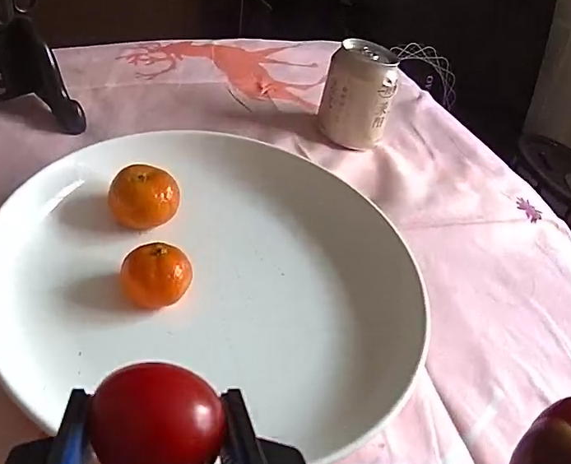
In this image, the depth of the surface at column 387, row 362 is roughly 26.4 centimeters.
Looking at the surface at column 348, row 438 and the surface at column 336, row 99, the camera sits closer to the surface at column 348, row 438.
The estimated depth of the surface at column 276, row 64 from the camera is 57.5 centimeters.
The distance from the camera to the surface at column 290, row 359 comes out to 26.9 centimeters.
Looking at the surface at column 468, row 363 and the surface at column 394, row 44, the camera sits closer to the surface at column 468, row 363.
